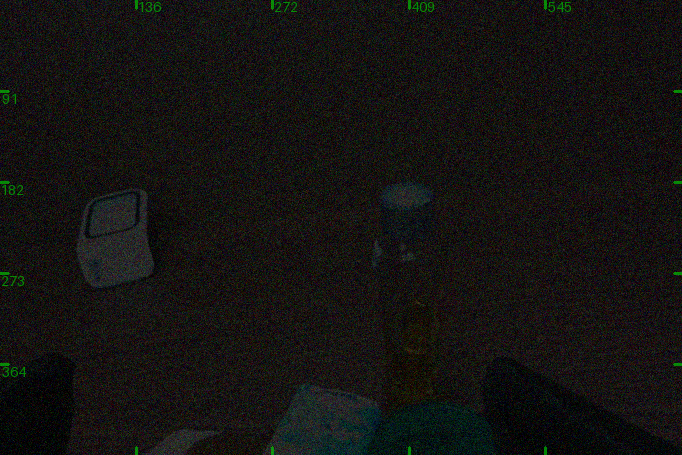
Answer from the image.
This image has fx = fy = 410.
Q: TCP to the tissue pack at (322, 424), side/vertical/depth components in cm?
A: 1.8cm to the right, 12.2cm down, 8.8cm forward
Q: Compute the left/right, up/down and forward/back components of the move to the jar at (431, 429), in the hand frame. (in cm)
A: 6.6cm to the right, 9.4cm down, 6.2cm forward
